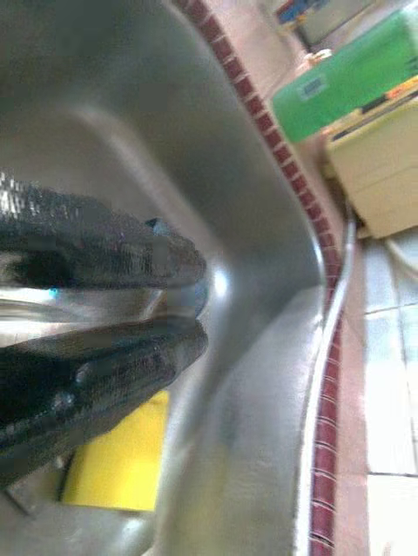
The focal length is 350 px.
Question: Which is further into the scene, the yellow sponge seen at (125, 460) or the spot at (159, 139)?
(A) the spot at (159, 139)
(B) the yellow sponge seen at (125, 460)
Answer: A

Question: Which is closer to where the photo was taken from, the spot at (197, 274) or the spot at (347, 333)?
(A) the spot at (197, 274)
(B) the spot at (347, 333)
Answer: A

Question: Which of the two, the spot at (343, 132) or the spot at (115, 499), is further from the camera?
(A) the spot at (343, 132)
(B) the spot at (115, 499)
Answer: A

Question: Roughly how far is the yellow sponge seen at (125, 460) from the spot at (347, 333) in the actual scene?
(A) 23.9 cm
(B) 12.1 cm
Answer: A

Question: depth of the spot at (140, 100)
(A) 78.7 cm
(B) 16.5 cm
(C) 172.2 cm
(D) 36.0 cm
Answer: D

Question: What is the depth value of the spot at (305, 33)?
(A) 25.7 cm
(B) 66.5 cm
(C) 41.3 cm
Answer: B

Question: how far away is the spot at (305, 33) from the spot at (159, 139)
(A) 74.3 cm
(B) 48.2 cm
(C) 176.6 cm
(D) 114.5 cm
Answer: B

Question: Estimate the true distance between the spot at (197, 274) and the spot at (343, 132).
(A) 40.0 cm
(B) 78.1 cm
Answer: A

